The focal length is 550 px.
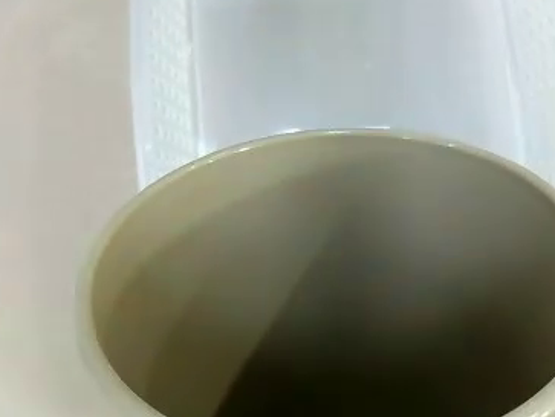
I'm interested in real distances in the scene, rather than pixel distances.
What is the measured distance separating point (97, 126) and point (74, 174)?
32 millimetres

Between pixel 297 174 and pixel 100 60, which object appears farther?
pixel 100 60

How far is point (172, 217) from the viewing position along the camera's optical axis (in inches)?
4.51

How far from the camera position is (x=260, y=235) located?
0.129 metres

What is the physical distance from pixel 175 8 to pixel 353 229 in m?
0.245

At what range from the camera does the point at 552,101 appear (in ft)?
0.909

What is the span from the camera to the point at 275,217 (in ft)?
0.420

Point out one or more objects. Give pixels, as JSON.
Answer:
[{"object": "smooth round cup", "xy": [341, 335]}, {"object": "basket", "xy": [165, 92]}]

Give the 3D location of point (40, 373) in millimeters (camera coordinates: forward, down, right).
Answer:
(318, 98, -151)

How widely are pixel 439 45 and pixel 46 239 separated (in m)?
0.263

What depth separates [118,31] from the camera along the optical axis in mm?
331

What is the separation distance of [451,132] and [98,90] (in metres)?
0.213

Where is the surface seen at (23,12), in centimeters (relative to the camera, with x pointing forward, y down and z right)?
(33.9, -13.6, -17.4)

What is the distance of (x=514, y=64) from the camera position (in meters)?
0.309

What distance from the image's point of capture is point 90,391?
1.031 ft

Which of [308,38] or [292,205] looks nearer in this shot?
[292,205]

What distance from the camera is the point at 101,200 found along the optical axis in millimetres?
322
